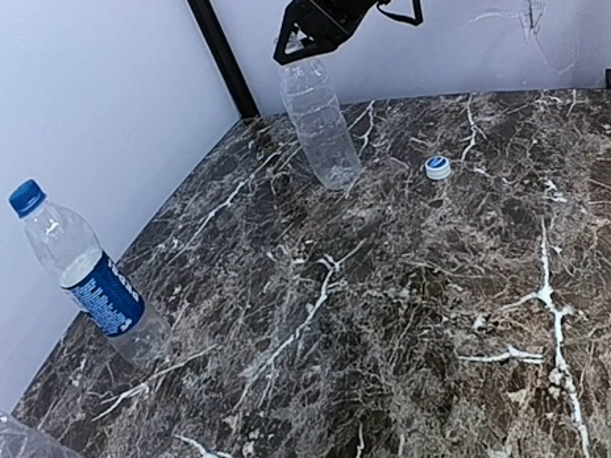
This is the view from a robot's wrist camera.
depth order point column 343, row 406 vs point column 99, row 50 - farther	point column 99, row 50
point column 343, row 406 to point column 99, row 50 straight line	65.0 cm
point column 544, row 149 observed depth	50.8 cm
viewer distance to point column 161, row 412	41.0 cm
point column 553, row 265 depth	37.6 cm
estimated depth of point column 440, row 5	67.7 cm
viewer distance to point column 19, row 119	54.2 cm
